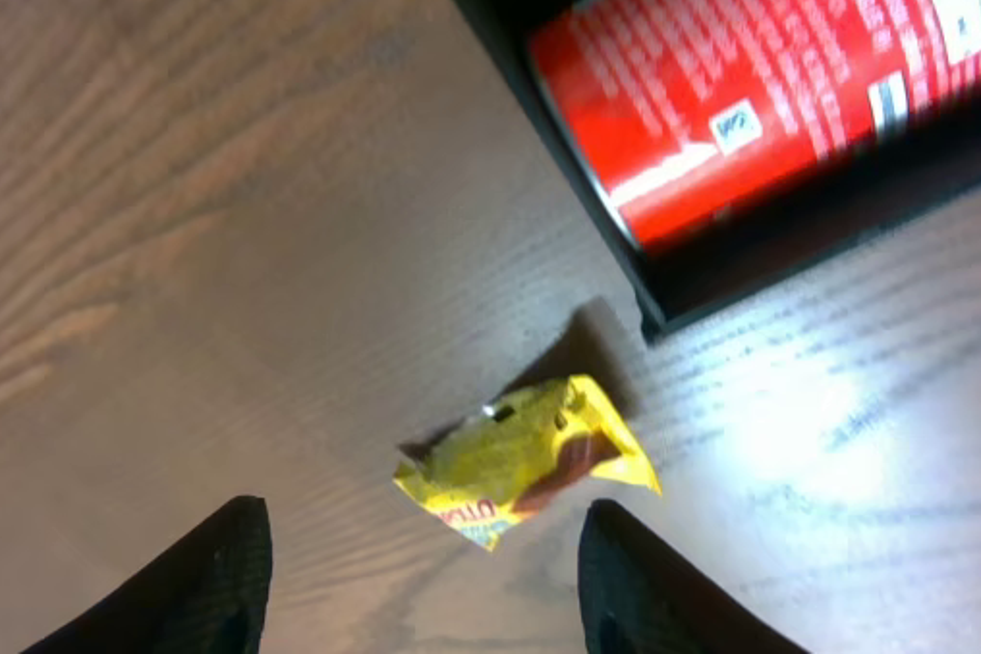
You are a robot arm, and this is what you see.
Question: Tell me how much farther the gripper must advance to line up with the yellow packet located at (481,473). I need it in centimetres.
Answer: 12cm

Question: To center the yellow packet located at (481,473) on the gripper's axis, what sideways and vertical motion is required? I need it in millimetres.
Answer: 24mm right; 90mm down

